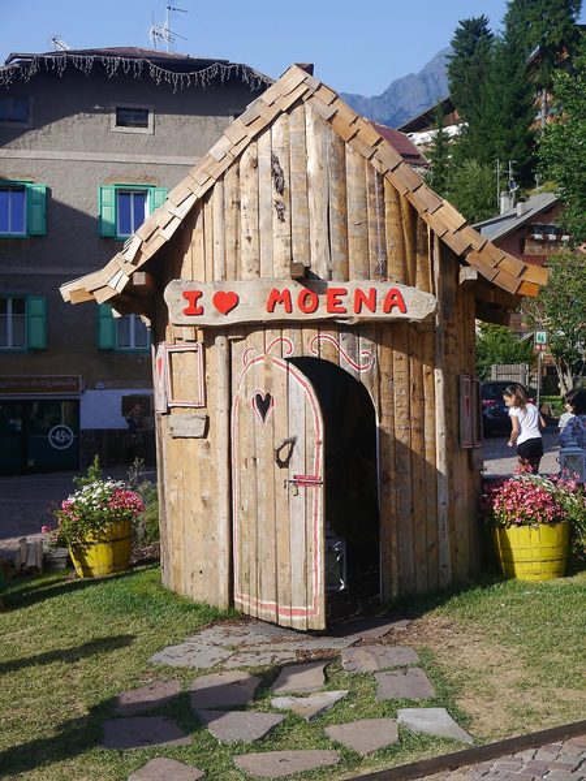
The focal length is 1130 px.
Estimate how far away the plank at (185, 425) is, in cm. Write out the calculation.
Endpoints: (169, 425), (207, 425)
Physical size: about 26.2 cm
Size in pixels = 207 - 169 = 38 px
Distance from the camera = focal length * physical size / size in pixels = 1130 * 26.2 / 38 = 779.1 cm
